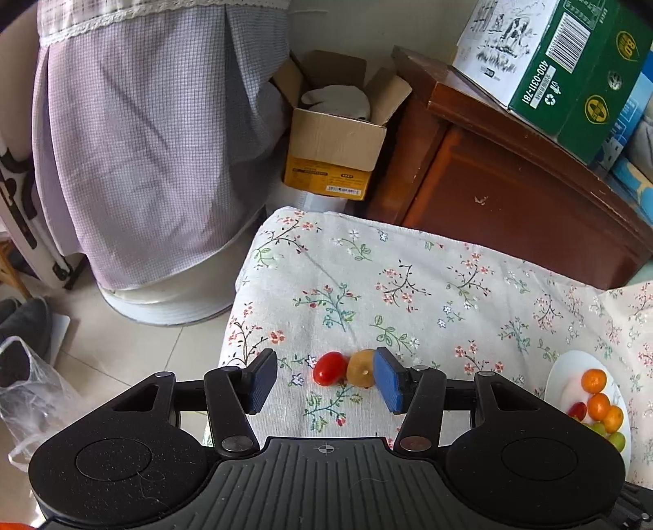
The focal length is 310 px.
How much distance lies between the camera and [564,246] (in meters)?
0.312

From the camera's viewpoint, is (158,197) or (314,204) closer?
(158,197)

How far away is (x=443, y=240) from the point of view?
0.323 meters

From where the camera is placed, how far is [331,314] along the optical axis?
24.3 centimetres

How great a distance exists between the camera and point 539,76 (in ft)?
0.549

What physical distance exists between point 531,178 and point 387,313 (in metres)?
0.207

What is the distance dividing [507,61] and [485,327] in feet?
0.896

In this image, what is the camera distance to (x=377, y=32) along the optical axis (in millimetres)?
456

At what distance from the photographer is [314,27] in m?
0.457

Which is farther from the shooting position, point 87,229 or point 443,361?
point 87,229

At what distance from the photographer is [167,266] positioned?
0.416 meters

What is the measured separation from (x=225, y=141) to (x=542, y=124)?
0.333 m

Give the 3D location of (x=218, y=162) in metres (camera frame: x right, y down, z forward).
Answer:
(-0.128, -0.140, 0.323)

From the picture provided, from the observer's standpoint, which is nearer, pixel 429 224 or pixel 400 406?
pixel 400 406

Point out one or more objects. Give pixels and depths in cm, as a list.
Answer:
- red tomato (329,368): 20.0 cm
- kiwi (360,368): 20.0 cm

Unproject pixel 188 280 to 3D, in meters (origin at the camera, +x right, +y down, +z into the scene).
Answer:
(-0.232, -0.002, 0.474)

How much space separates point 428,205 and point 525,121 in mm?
137

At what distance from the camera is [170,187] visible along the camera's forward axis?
0.337 m
